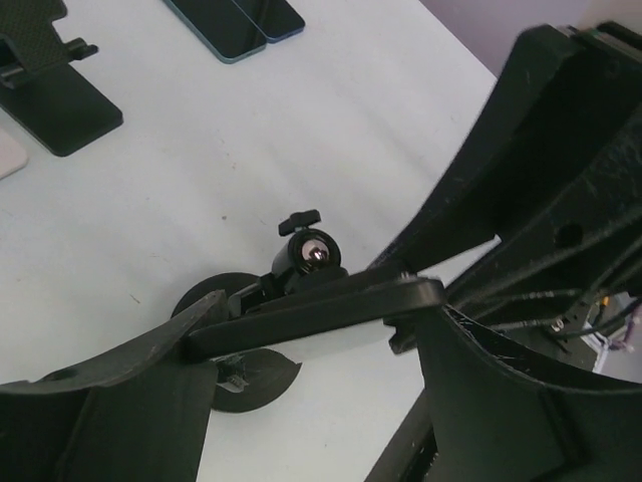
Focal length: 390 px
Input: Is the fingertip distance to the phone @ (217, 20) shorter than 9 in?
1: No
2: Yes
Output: 1
